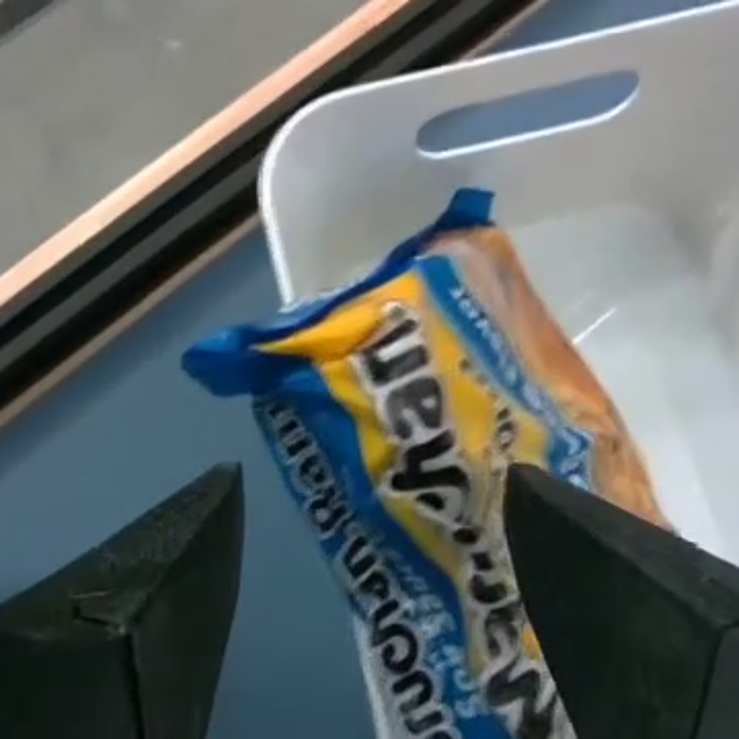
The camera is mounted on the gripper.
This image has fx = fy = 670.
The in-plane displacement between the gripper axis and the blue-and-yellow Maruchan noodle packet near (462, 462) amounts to 15 mm right and 2 mm up.
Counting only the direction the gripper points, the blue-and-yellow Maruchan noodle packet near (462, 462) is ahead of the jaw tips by 7 mm.
